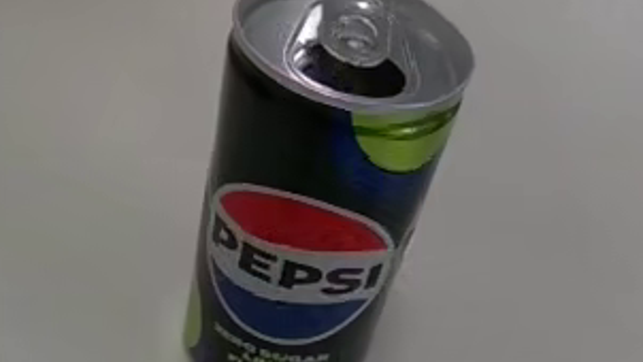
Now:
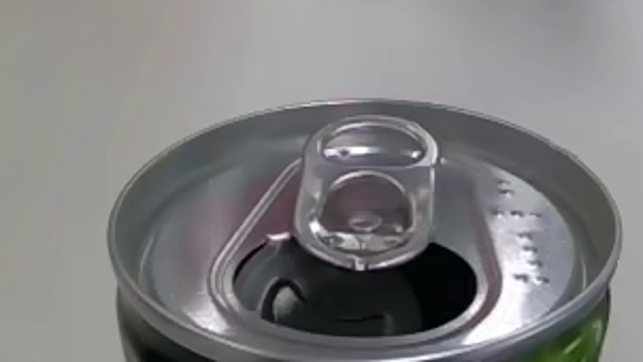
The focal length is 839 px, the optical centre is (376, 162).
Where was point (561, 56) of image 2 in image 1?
out of view
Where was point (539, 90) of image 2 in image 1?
out of view
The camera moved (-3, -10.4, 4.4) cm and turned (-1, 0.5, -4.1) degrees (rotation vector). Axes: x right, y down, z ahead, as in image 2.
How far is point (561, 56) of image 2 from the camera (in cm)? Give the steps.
Match in image 1: out of view, so can't triangulate
Depth by eye ≈ 49.3 cm
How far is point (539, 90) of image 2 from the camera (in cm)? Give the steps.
Match in image 1: out of view, so can't triangulate
Depth by eye ≈ 46.0 cm
